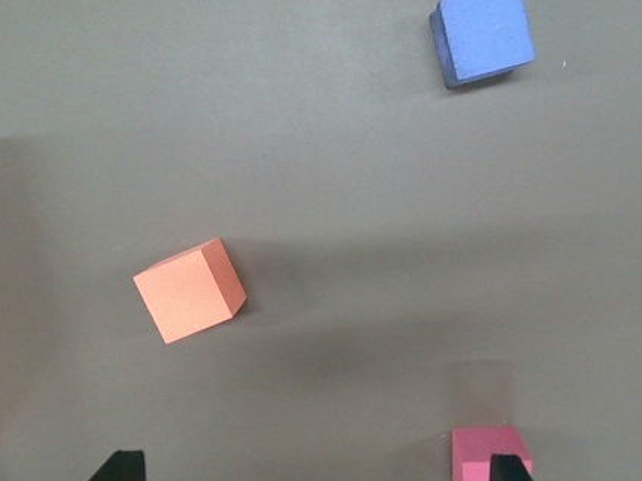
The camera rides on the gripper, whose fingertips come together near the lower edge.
(1) How far to the left or right of where the gripper is pointing is the block at <193, 292>? Measure in millimeters.
Solution: left: 117 mm
(2) How far to go forward till I'm level with the block at <193, 292>? Measure in millimeters.
Solution: 291 mm
